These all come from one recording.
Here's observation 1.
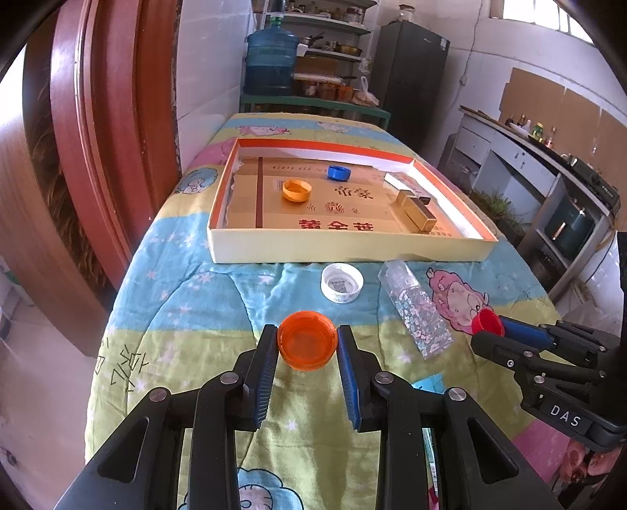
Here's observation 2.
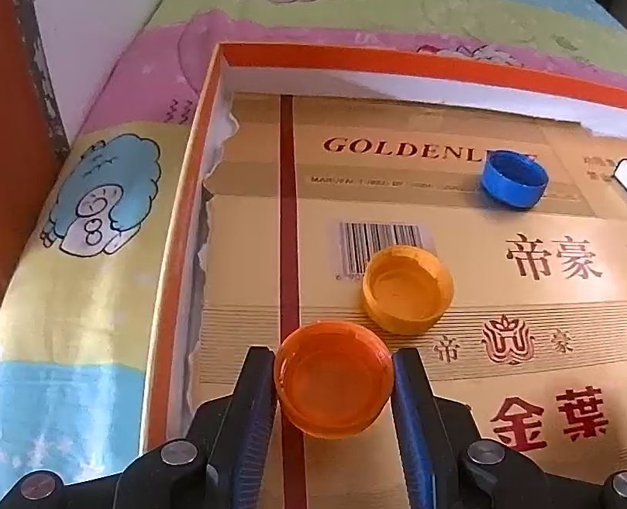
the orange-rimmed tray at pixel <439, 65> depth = 9.2 inches
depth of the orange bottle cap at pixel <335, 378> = 4.8 inches
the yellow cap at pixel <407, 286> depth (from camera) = 6.3 inches
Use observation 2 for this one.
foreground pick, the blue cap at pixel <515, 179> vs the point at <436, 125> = the blue cap at pixel <515, 179>
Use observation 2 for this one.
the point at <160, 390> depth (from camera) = 4.7 inches
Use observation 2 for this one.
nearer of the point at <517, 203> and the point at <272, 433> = the point at <272, 433>
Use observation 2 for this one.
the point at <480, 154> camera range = 9.0 inches
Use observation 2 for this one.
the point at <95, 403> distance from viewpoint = 5.5 inches
